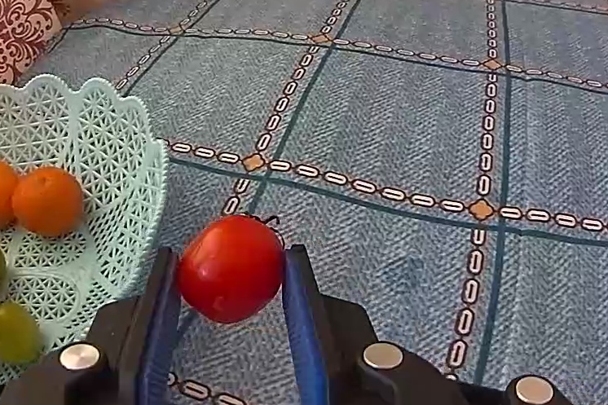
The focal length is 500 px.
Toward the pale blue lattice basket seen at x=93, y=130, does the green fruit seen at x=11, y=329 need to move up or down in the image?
up

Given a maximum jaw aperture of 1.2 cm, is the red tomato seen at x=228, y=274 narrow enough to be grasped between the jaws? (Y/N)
N

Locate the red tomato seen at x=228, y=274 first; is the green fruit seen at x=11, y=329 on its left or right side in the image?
left

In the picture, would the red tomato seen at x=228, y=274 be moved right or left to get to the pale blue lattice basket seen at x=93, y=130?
left

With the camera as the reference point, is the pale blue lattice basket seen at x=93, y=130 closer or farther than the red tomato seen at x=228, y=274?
farther

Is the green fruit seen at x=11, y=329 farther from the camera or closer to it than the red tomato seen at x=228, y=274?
farther

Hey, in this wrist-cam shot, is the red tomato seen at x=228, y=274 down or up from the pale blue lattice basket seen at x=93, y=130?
down

